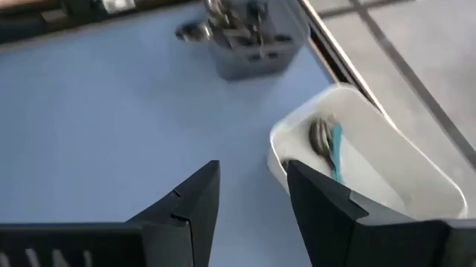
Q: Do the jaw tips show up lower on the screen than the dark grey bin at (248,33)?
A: yes
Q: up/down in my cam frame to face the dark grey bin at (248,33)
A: up
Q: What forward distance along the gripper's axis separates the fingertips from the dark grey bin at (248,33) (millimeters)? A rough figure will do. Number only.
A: 362
